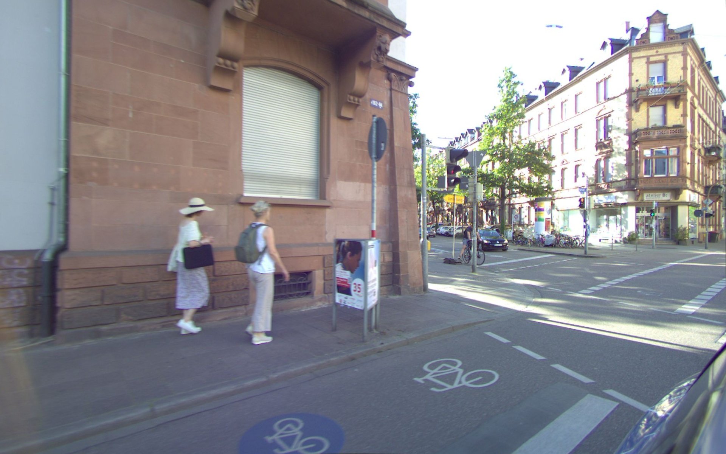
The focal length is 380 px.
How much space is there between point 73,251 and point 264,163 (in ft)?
9.72

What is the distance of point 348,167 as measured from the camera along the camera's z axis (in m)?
7.36

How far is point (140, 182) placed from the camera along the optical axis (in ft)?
16.6

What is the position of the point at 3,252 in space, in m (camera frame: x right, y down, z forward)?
(-4.27, 0.34, 4.51)

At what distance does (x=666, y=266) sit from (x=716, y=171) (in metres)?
39.9

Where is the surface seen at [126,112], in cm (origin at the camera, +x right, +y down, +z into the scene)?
(-306, -140, 495)

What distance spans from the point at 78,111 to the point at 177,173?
4.30 feet

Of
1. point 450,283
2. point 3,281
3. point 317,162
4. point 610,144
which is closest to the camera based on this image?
point 3,281

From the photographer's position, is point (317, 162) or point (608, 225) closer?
point (317, 162)

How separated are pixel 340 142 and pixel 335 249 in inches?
109

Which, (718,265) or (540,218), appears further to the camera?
(540,218)

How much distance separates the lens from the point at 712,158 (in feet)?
122

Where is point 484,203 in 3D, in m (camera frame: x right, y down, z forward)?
(20.86, -2.99, 61.83)

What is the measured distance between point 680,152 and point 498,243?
19.3 m

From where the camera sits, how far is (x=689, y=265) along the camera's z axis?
1417 centimetres

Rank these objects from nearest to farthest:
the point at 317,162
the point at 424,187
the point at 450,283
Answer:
the point at 317,162
the point at 424,187
the point at 450,283

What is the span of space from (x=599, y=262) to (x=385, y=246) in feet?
40.1

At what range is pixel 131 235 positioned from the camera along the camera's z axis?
500 centimetres

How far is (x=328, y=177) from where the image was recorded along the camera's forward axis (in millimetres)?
7076

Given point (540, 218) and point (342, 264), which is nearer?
point (342, 264)

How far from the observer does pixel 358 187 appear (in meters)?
7.53

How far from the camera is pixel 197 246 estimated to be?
490cm

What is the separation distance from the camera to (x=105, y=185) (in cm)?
481
